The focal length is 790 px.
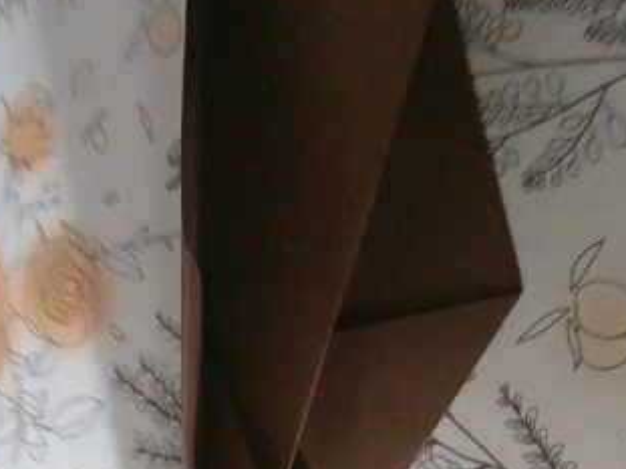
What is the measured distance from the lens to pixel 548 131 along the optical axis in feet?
0.406

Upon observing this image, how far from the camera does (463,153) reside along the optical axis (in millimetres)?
129

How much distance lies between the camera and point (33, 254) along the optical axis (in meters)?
0.188

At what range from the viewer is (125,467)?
17.5 cm

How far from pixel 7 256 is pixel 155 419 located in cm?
6.1

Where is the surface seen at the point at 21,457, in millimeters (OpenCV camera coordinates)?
(-77, 59, 196)

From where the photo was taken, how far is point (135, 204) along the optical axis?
16.9 cm

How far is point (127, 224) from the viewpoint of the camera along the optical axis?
0.559 ft

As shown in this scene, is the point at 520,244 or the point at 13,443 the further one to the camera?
the point at 13,443

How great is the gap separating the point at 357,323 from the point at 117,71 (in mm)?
79

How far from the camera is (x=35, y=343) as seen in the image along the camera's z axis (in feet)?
0.623

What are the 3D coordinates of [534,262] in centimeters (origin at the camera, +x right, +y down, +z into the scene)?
(3.4, 0.5, 12.5)

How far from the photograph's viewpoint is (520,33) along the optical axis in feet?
0.412

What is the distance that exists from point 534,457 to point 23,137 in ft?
0.445

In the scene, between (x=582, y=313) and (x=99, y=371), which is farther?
(x=99, y=371)

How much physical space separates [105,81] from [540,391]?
0.110 meters
